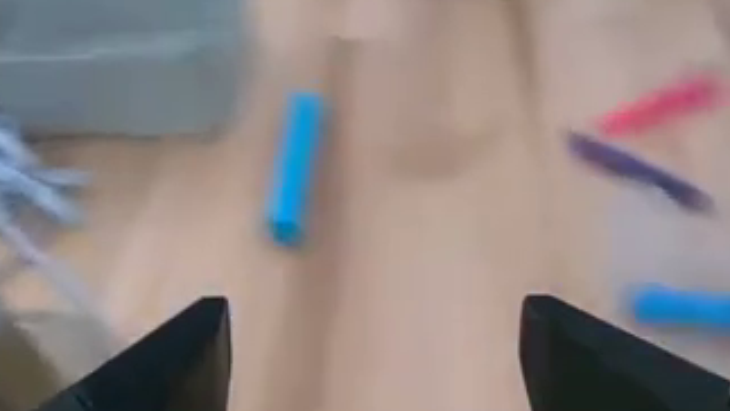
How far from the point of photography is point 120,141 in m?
0.528

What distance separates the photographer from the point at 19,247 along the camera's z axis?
0.465m

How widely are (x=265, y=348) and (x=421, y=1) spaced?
1.114ft

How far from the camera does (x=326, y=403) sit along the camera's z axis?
37.5cm

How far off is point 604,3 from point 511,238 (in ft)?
0.818

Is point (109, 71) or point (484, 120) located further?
point (484, 120)

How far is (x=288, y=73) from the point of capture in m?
0.562

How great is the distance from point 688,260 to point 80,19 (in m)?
0.495

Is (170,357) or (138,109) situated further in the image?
(138,109)

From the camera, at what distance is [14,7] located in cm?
56.4

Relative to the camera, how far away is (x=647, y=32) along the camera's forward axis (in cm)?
55.1

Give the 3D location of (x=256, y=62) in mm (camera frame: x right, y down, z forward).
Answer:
(-87, -113, 575)

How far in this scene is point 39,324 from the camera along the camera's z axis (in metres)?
0.407

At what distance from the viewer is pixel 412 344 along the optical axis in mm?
394

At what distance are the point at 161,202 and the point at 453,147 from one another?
0.648 feet

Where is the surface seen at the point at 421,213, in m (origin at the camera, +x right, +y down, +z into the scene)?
(0.034, 0.005, 0.455)

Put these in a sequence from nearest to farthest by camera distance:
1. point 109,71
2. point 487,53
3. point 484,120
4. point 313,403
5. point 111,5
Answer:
point 313,403 < point 109,71 < point 484,120 < point 487,53 < point 111,5

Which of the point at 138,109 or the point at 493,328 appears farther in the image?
the point at 138,109

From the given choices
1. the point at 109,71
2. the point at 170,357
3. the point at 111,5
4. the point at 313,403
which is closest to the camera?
the point at 170,357

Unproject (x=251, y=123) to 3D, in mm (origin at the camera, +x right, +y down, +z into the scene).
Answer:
(-83, -60, 527)

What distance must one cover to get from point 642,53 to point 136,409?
1.744ft

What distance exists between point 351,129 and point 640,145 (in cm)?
18.8

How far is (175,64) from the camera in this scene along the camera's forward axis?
1.534 ft
